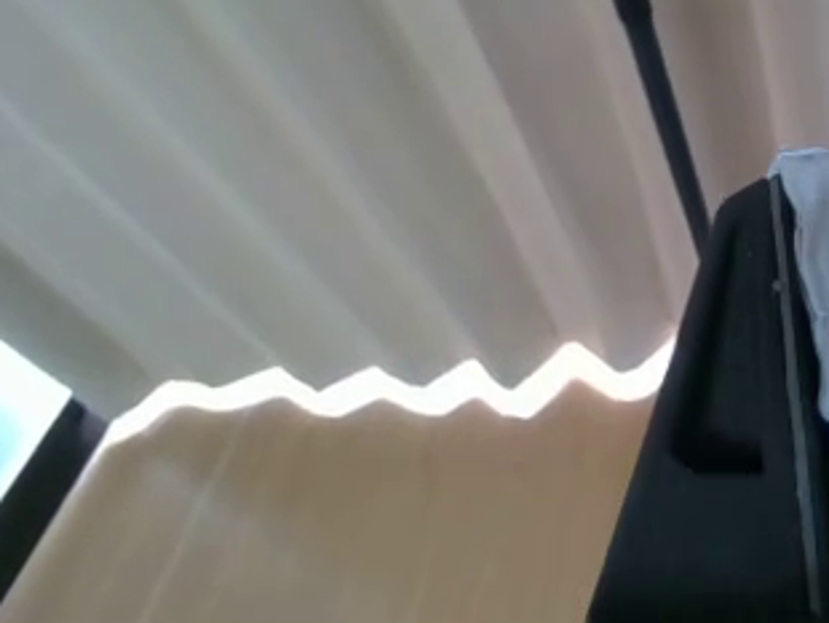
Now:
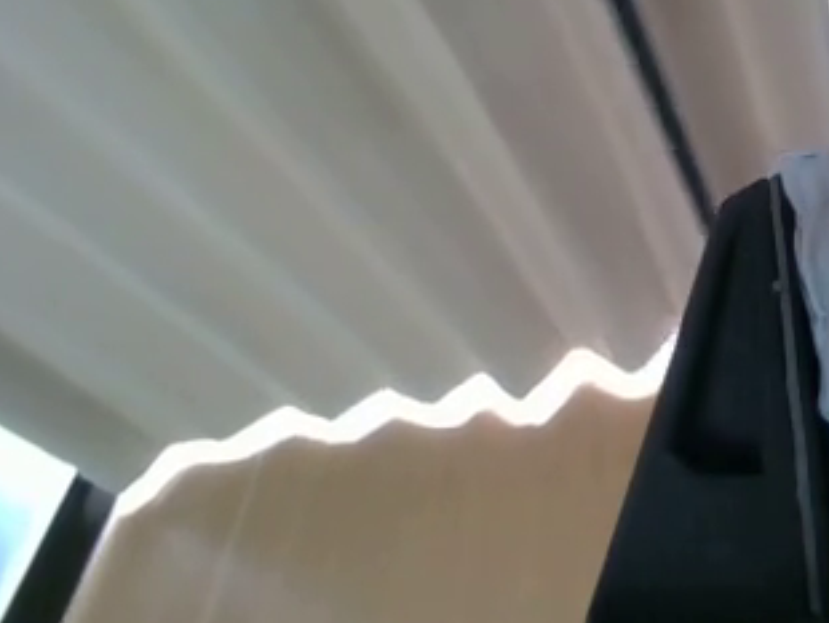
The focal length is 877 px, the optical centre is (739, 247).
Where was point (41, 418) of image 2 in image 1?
[43, 338]
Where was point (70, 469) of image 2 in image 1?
[66, 390]
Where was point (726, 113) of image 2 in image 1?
[743, 141]
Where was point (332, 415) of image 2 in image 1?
[319, 386]
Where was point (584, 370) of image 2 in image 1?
[575, 366]
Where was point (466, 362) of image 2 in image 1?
[458, 347]
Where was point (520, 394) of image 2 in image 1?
[510, 384]
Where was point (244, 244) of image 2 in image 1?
[254, 202]
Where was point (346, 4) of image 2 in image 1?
out of view
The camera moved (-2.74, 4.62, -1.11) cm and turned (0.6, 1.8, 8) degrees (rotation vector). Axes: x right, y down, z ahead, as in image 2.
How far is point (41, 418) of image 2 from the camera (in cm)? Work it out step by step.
Same point in image 1: (43, 338)
Lens distortion: small
Without the rotation = (43, 338) rotated by (-0.6, -1.8, -8) degrees = (17, 450)
Shift in y = 450 − 418 = 32 px
Pixels from centre = 450 − 247 = 203 px
Depth = (focal length × move down − pixels from centre × move ahead) ÷ shift = (877 × 4.62 − 203 × (-1.11)) ÷ 32 = (4051.74 − (-225.33)) ÷ 32 = 4277.07 ÷ 32 = 133.7 cm
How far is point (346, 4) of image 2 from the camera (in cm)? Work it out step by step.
Same point in image 1: out of view, so can't triangulate
Depth ≈ 86.6 cm
